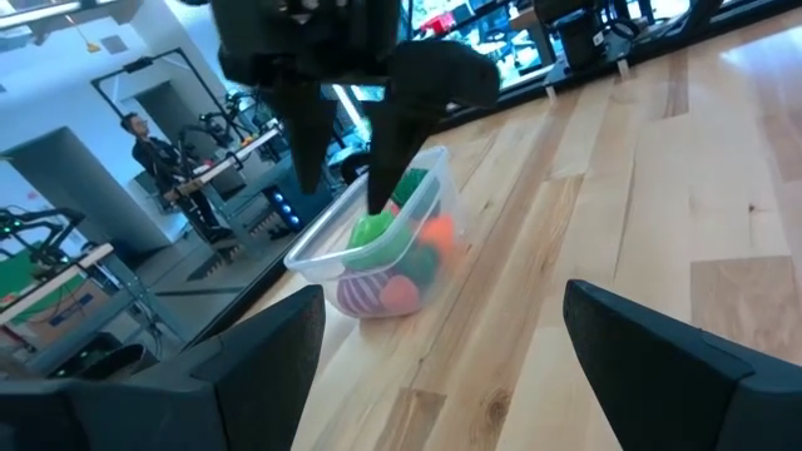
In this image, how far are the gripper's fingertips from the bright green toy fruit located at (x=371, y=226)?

25.0 centimeters

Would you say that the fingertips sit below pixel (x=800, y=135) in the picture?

yes

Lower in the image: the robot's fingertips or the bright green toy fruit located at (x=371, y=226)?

the robot's fingertips

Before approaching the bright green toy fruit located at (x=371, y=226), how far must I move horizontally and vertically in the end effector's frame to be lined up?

4.0 centimeters left, then 6.3 centimeters down

